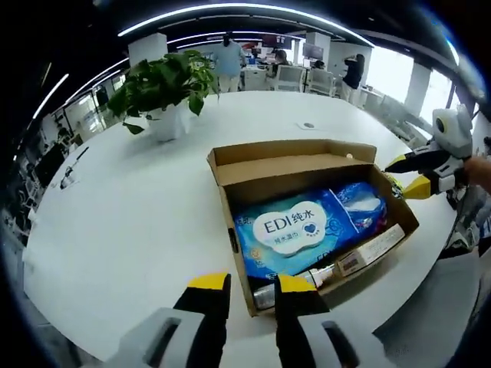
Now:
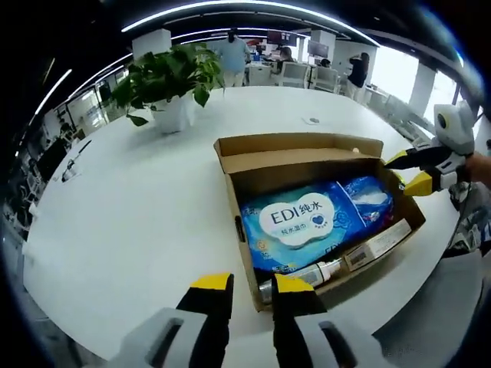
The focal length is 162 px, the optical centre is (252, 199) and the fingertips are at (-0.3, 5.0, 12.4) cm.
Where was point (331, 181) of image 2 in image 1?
[324, 189]
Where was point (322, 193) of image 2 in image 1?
[314, 201]
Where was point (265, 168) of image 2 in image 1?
[258, 179]
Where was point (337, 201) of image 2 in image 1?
[329, 208]
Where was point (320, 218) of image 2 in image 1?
[312, 227]
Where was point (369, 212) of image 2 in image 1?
[361, 219]
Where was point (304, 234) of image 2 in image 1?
[296, 243]
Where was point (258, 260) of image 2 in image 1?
[251, 268]
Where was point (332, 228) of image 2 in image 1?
[324, 236]
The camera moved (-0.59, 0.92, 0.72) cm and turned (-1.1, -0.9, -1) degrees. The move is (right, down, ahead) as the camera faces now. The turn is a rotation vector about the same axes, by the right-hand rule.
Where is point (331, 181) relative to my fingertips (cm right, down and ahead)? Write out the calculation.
In image 1: (324, 189)
Lens distortion: small
Corrected for the turn = (324, 189) rotated by (1.1, 0.9, 1) degrees = (327, 187)
Parallax in y = 187 - 181 = 6 px, too small to triangulate
Depth by eye ~ 24.2 cm
Right of the camera ~ 12.9 cm
Down from the camera ~ -3.0 cm
From the fingertips = (right, down, depth) - fingertips = (12.9, -3.0, 24.2) - (-0.3, 5.0, 12.4) = (13.2, -8.0, 11.8) cm
Would closing now pinch that exact spot? no
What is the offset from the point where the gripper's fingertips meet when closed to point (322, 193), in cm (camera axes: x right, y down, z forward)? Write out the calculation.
In image 1: (314, 201)
Lens distortion: small
Corrected for the turn = (314, 201) rotated by (1.1, 0.9, 1) degrees = (317, 199)
Parallax in y = 199 - 193 = 6 px, too small to triangulate
Depth by eye ~ 23.3 cm
Right of the camera ~ 10.7 cm
Down from the camera ~ -1.0 cm
From the fingertips = (right, down, depth) - fingertips = (10.7, -1.0, 23.3) - (-0.3, 5.0, 12.4) = (11.0, -6.0, 10.9) cm
Would closing now pinch that exact spot? no
